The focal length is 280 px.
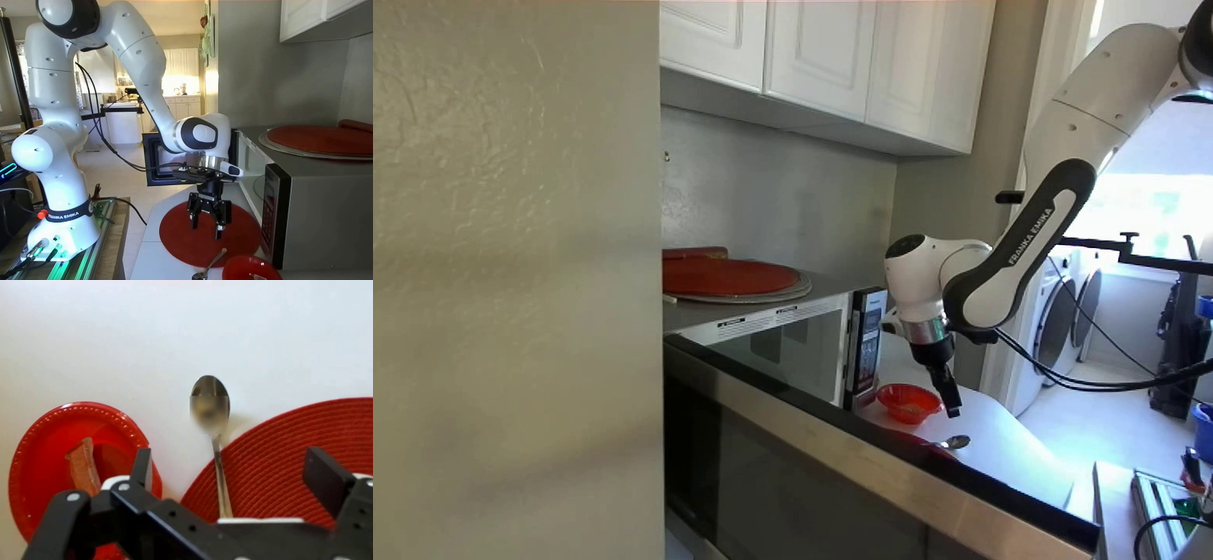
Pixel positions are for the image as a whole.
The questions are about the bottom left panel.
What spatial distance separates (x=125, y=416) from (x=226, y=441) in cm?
9.8

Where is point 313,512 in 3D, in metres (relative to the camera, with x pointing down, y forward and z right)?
(0.081, 0.253, 0.111)

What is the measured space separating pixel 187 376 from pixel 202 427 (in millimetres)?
55

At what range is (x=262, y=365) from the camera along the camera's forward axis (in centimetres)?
27.3

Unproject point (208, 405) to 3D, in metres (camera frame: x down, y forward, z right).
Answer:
(-0.013, 0.256, 0.020)

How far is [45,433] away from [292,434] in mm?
231

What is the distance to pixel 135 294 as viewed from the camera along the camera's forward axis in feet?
1.00

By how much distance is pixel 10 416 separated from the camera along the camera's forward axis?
1.057ft

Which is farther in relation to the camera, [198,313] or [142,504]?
[198,313]

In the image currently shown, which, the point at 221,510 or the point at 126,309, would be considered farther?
the point at 126,309

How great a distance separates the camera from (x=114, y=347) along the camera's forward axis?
304 mm

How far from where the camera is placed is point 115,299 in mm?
308

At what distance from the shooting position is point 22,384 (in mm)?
323

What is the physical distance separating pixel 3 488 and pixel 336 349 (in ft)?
1.23

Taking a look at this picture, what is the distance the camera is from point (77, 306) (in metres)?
0.32

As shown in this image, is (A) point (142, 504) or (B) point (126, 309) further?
(B) point (126, 309)

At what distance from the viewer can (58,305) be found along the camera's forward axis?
32.2 centimetres
